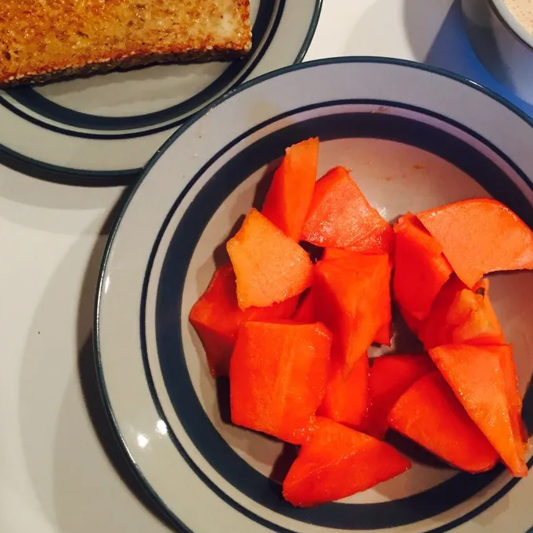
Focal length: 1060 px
Report the depth value at the chunk of papaya at <339, 465>. [metres] Return JSON. Answer: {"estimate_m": 0.433}
Guess how far the orange papaya piece at <483, 396> is from the lens. [metres] Return JSON. Answer: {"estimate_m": 0.427}
Compute the depth of the point at <300, 125> in camera coordinates. [metres] Return JSON. Answer: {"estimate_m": 0.458}
What's the camera's distance to the point at <426, 264>? [metres] Return JSON. Answer: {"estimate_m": 0.447}
how far is the orange papaya piece at <483, 396> from the chunk of papaya at <339, 465> in real life
[metres] Return JSON. Answer: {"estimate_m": 0.065}
Give the 3D distance separating the point at <78, 424> and the point at <426, 264>. [metres] Return JSON. Answer: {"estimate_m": 0.167}
